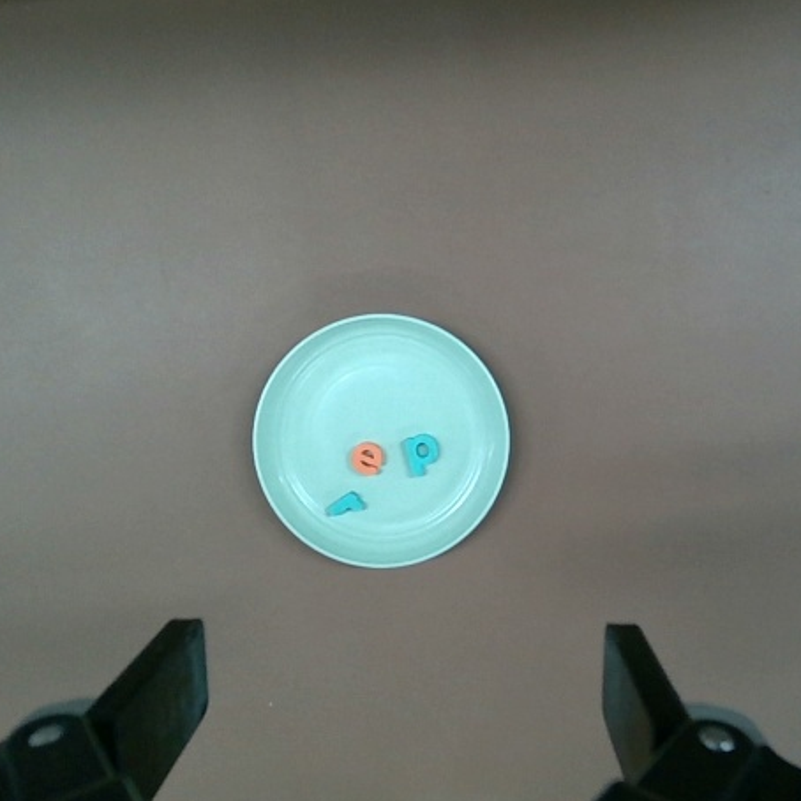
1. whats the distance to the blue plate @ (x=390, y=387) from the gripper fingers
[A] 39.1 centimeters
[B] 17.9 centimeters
[A]
